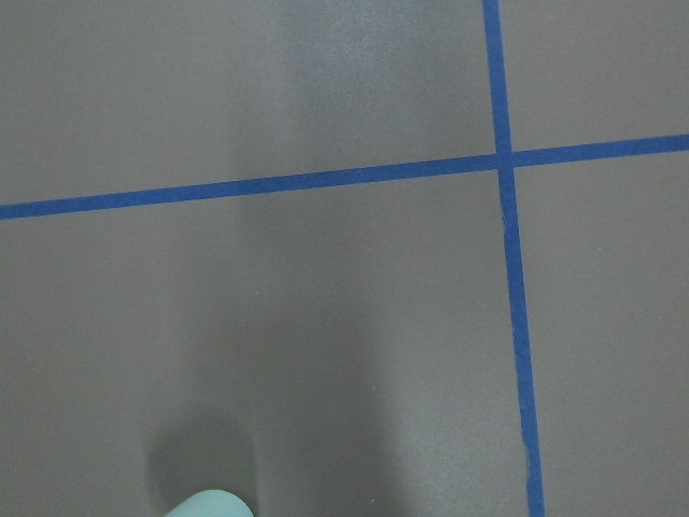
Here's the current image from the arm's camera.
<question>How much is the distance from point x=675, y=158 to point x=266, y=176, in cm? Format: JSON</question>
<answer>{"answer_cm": 26.4}</answer>
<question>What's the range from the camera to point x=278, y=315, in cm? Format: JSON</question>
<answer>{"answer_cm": 33.5}</answer>
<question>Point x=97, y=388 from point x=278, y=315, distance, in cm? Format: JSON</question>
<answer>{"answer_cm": 13.8}</answer>
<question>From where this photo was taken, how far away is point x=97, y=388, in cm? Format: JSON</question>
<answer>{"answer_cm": 34.5}</answer>
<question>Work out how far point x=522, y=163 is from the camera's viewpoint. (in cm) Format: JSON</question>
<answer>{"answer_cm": 32.2}</answer>
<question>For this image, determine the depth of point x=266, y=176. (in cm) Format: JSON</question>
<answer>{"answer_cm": 33.7}</answer>
